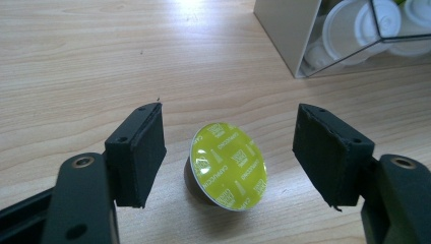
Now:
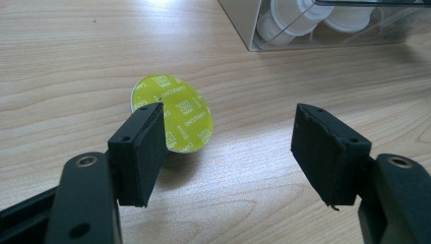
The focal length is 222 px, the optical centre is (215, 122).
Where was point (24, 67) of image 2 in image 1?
[83, 106]
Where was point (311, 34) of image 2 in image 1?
[366, 59]
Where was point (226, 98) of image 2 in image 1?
[274, 134]
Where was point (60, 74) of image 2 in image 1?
[113, 112]
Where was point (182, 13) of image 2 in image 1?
[224, 39]
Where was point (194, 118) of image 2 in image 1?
[249, 169]
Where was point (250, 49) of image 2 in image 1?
[296, 76]
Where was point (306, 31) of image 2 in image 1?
[362, 59]
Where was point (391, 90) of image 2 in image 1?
out of view
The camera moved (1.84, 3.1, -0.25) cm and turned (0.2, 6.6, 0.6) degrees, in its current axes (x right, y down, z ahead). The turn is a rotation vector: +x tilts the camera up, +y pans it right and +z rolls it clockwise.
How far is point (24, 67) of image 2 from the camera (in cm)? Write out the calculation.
In image 1: (83, 106)
Lens distortion: small
Corrected for the turn = (83, 106) rotated by (-0.2, -6.6, -0.6) degrees = (46, 107)
Parallax in y = 107 - 67 = 40 px
Pixels from centre = 107 - 122 = -15 px
Depth = (focal length * move down - pixels from centre * move ahead) / parallax = (222 * 3.1 - (-15) * (-0.25)) / 40 = (688.2 - 3.75) / 40 = 684.45 / 40 = 17.1 cm
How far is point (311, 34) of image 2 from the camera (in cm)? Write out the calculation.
In image 1: (366, 59)
Lens distortion: small
Corrected for the turn = (366, 59) rotated by (-0.2, -6.6, -0.6) degrees = (330, 63)
Parallax in y = 63 - 34 = 29 px
Pixels from centre = 63 - 122 = -59 px
Depth = (focal length * move down - pixels from centre * move ahead) / parallax = (222 * 3.1 - (-59) * (-0.25)) / 29 = (688.2 - 14.75) / 29 = 673.45 / 29 = 23.2 cm
